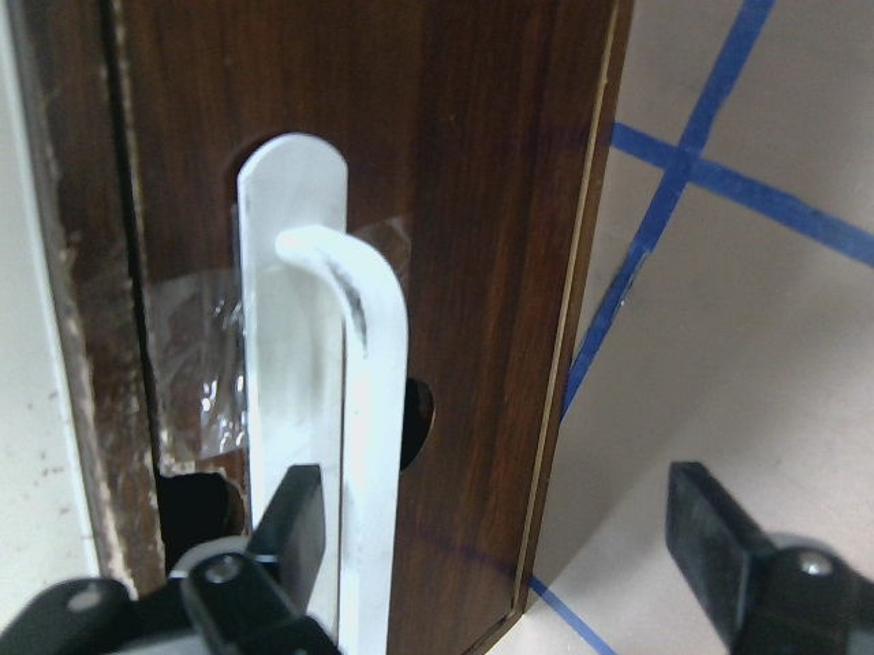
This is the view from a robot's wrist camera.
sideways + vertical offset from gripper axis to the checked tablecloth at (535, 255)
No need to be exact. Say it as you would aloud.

Not in this picture.

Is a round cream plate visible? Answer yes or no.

No.

